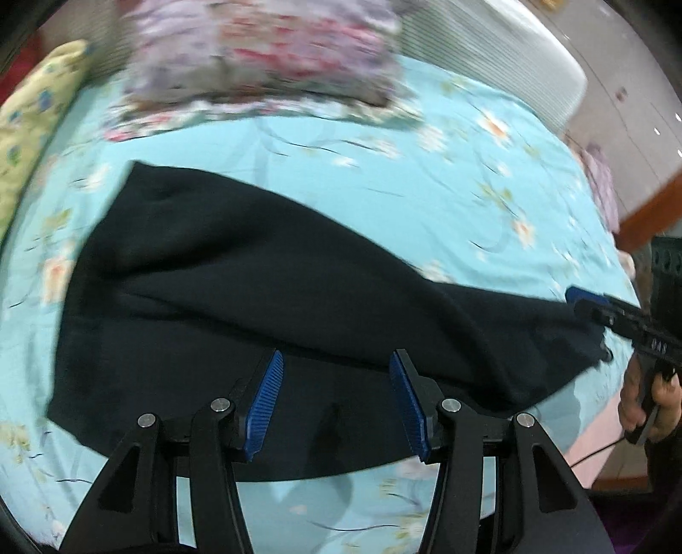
Q1. Give me the range from the camera to the point at (x=115, y=207).
A1. Around 12.9 cm.

Q2. Give me the range from the camera to the point at (x=234, y=440).
A2. Around 6.5 cm.

Q3. Give me the range from the camera to the point at (x=275, y=100).
A3. Around 26.7 cm.

Q4. Give me the range from the camera to the point at (x=376, y=94).
A4. Around 29.8 cm.

Q5. Give me the range from the camera to the point at (x=424, y=441).
A5. Around 6.6 cm.

Q6. Give me the range from the camera to the point at (x=284, y=462).
A6. Around 15.7 cm.

Q7. How far from the camera would you say the point at (x=237, y=418) is?
A7. 7.2 cm from the camera.

